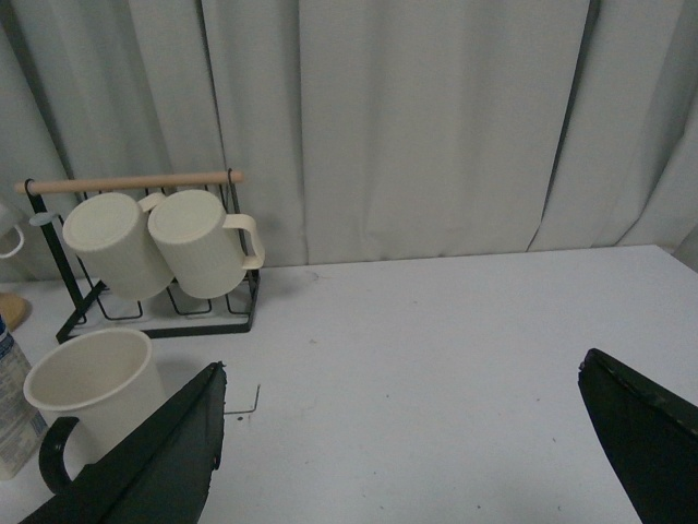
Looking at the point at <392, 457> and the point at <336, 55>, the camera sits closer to the point at <392, 457>.
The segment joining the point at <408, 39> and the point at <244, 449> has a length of 44 centimeters.
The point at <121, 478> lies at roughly 7 centimeters from the camera.
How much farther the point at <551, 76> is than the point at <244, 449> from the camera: 12 centimeters.
